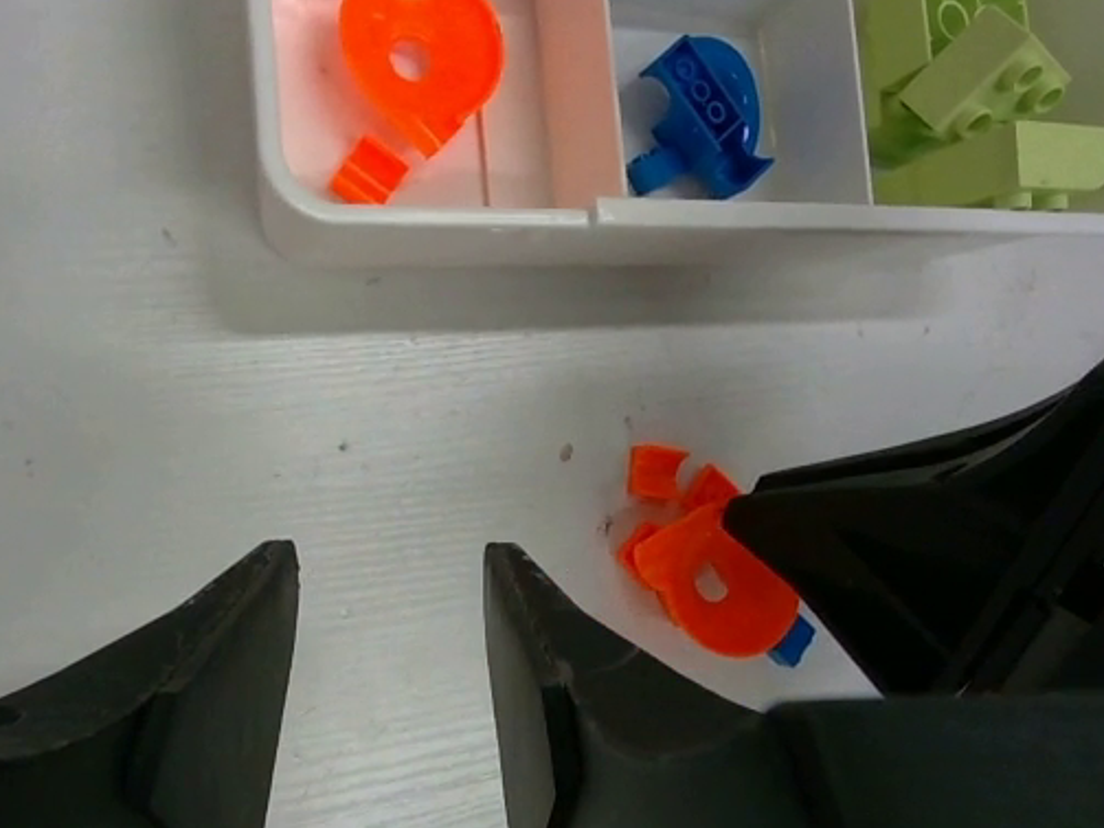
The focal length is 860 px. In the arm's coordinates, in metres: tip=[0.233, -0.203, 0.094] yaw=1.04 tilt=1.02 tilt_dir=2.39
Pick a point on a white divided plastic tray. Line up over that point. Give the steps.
White divided plastic tray: at (431, 225)
Going straight down, the gripper lands at: (304, 555)
Offset right in the image: about 0.017 m
Offset up in the image: about 0.072 m
Image right, in the arm's axes = (cos(yaw), sin(yaw)) = (cos(1.04), sin(1.04)) = (0.506, 0.862)
Image up, in the arm's axes = (-sin(yaw), cos(yaw)) = (-0.862, 0.506)
Move = offset right * image right + offset up * image up = 0.017 * (0.506, 0.862) + 0.072 * (-0.862, 0.506) = (-0.053, 0.051) m
Goal = tip + move = (0.233, -0.203) + (-0.053, 0.051) = (0.180, -0.152) m
Length of the move = sqrt((-0.053)^2 + 0.051^2) = 0.074 m
Lined up before the move (within 0.02 m)? 0.074 >= 0.02, so no
